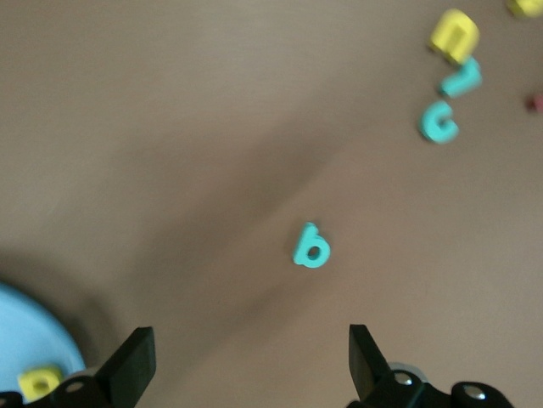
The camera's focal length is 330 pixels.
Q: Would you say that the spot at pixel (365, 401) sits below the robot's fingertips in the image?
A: Yes.
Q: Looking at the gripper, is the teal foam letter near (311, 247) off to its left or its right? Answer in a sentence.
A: For alignment with the teal foam letter near (311, 247), the direction of travel is right.
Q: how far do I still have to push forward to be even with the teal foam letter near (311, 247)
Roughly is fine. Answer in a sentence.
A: The forward offset of the teal foam letter near (311, 247) from the gripper's fingertips along the tool axis is 9 cm.
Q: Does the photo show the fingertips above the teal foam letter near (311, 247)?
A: No.
